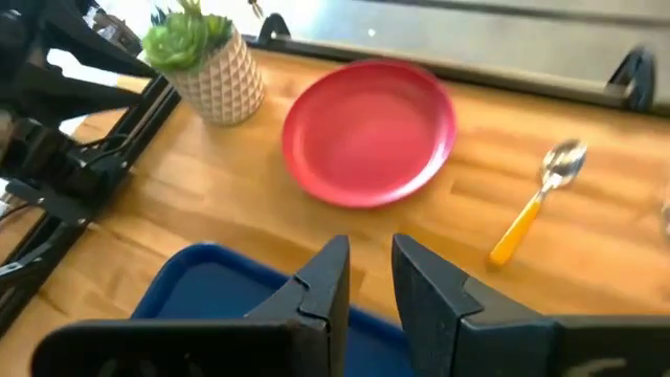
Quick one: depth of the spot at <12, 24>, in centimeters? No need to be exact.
25 centimeters
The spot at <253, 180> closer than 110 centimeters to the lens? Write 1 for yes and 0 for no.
1
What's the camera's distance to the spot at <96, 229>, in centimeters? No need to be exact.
54 centimeters
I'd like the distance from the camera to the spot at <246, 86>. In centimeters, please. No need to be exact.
54 centimeters
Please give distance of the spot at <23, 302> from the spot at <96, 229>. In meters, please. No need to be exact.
0.14 meters
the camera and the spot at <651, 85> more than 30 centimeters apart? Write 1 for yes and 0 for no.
1
